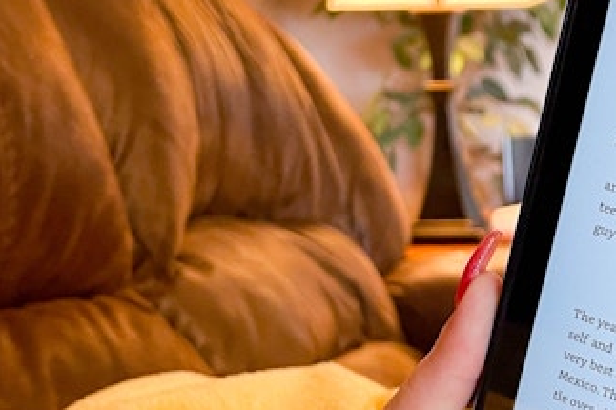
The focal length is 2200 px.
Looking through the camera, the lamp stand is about 3.36 m away.
